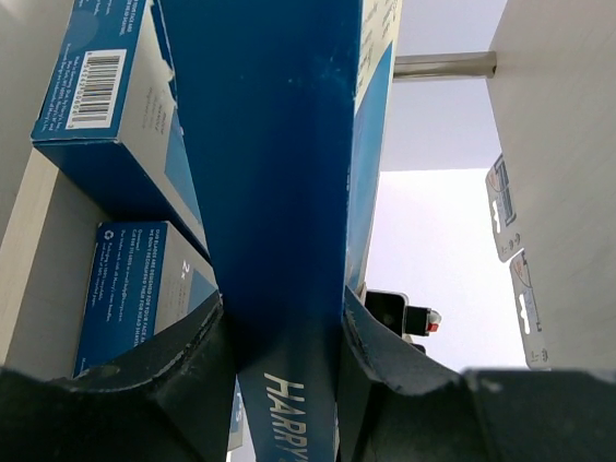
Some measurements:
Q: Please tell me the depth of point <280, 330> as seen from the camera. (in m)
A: Looks like 0.117 m.
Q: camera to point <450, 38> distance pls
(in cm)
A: 55.5 cm.
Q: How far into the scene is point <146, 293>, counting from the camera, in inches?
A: 7.3 in from the camera.
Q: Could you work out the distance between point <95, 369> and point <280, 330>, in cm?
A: approx 5.3 cm
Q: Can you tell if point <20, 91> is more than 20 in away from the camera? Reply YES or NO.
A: NO
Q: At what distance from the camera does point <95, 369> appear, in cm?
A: Approximately 7.3 cm.
